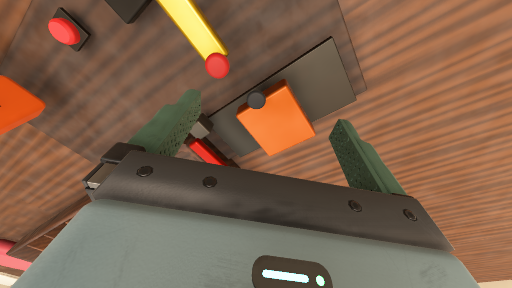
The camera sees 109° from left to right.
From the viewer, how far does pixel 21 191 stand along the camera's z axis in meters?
0.515

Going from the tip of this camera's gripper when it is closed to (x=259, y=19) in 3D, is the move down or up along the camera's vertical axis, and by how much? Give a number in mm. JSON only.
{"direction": "up", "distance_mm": 130}

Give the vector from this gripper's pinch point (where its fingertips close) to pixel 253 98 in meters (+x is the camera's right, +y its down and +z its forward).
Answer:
(-0.014, -0.032, 0.071)

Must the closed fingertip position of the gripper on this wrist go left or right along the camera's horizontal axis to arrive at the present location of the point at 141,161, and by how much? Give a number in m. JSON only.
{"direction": "left", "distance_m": 0.049}

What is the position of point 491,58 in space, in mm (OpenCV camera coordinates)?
(319, -116, 249)

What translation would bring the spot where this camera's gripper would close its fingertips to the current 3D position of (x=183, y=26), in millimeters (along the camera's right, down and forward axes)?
(-73, -79, 8)

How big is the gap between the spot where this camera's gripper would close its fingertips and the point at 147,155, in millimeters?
103

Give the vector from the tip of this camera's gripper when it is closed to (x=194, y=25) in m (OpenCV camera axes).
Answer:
(-0.063, -0.079, 0.007)

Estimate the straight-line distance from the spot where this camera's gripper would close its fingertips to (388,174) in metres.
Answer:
0.089

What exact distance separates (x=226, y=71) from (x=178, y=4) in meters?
0.062

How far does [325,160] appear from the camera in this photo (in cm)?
38.0

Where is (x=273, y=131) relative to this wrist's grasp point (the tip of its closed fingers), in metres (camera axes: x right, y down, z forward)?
(0.014, 0.006, 0.110)

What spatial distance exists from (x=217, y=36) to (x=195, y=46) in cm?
2.2

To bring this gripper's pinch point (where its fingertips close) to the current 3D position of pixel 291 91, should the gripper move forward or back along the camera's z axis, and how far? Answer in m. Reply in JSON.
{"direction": "forward", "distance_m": 0.078}

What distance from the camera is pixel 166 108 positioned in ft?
0.365

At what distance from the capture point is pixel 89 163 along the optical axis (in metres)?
0.426

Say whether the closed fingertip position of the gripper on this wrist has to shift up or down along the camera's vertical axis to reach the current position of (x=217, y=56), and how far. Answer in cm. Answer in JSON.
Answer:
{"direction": "up", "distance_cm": 5.3}

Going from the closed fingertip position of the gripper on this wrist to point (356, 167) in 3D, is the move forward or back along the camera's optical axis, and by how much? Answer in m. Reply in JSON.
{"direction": "back", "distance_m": 0.036}

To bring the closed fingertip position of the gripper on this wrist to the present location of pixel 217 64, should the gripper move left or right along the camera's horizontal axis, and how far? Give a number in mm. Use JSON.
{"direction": "left", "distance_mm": 45}

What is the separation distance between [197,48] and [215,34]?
0.021m
